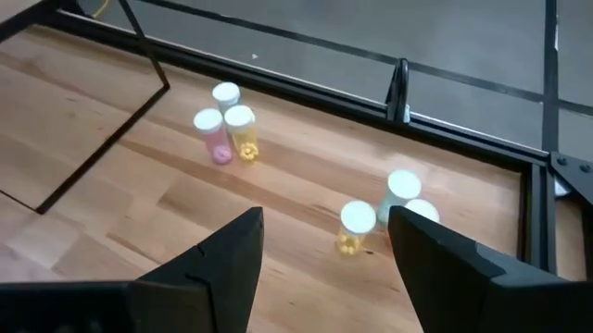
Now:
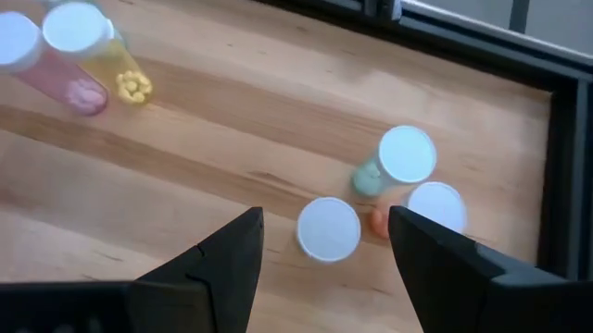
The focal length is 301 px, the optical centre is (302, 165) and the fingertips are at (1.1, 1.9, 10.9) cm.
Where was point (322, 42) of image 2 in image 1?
[362, 135]
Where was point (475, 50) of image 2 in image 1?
[461, 143]
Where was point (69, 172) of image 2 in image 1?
[206, 194]
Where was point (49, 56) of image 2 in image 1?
[221, 128]
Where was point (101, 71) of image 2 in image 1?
[237, 140]
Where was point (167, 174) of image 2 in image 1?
[261, 200]
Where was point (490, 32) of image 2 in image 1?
[470, 133]
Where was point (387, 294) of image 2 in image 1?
[399, 292]
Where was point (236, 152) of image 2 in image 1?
[305, 192]
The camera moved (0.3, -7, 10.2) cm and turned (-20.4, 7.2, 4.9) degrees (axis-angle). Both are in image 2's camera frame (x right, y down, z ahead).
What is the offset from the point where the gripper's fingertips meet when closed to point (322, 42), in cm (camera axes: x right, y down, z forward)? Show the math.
Match in image 1: (362, 135)
Lens distortion: small
Without the rotation = (362, 135) rotated by (20.4, -7.2, -4.9) degrees = (320, 15)
Parallax in y = 15 - 42 = -27 px
Pixels from centre = 15 - 165 = -150 px
Depth = (focal length · move down - pixels from centre · move ahead) / parallax = (301 · (-7) - (-150) · 10.2) / (-27) = (-2107 - (-1530)) / (-27) = -577 / (-27) = 21.4 cm
Right of the camera = (x - centre x) · depth / focal length = (322 - 302) · 21.4 / 301 = 1.4 cm
Down from the camera = (y - centre y) · depth / focal length = (42 - 165) · 21.4 / 301 = -8.7 cm
Offset = (right, down, depth) - fingertips = (1.4, -8.7, 21.4) - (1.1, 1.9, 10.9) = (0.3, -10.6, 10.5) cm
Is that point where the fingertips would close? no
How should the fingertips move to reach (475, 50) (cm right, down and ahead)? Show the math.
Match in image 1: (461, 143)
Lens distortion: small
Without the rotation = (461, 143) rotated by (20.4, -7.2, -4.9) degrees = (421, 19)
Parallax in x = 421 - 475 = -54 px
Pixels from centre = 421 - 302 = 119 px
Depth = (focal length · move right - pixels from centre · move ahead) / parallax = (301 · 0.3 - 119 · 10.2) / (-54) = (90.3 - 1213.8) / (-54) = -1123.5 / (-54) = 20.8 cm
Right of the camera = (x - centre x) · depth / focal length = (475 - 302) · 20.8 / 301 = 12.0 cm
Down from the camera = (y - centre y) · depth / focal length = (50 - 165) · 20.8 / 301 = -7.9 cm
Offset = (right, down, depth) - fingertips = (12.0, -7.9, 20.8) - (1.1, 1.9, 10.9) = (10.9, -9.8, 9.9) cm
Is that point where the fingertips would close? no
